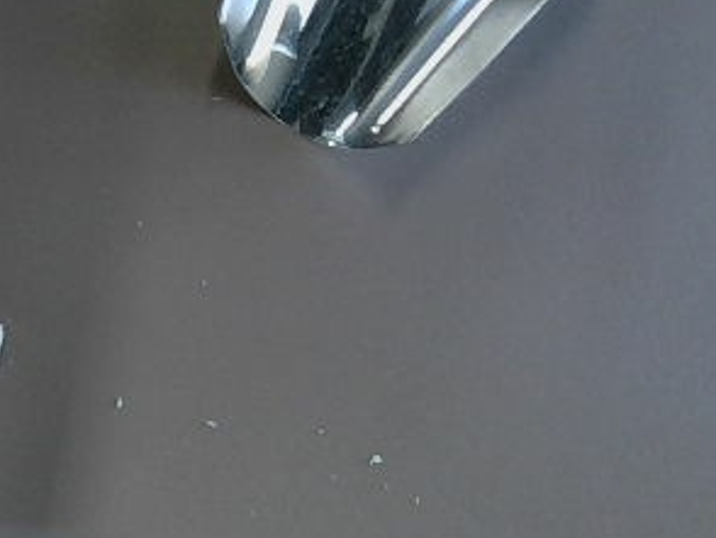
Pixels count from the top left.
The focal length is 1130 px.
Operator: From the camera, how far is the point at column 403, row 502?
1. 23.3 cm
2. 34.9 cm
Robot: 2.
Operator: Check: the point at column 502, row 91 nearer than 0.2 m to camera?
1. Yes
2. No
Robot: 2.
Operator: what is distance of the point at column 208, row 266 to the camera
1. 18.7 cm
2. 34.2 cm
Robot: 2.
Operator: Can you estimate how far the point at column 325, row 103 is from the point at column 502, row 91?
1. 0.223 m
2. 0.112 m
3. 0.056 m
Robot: 3.
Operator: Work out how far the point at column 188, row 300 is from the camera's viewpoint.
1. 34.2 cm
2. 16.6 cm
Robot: 1.
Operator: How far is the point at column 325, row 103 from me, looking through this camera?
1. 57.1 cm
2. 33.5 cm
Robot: 2.
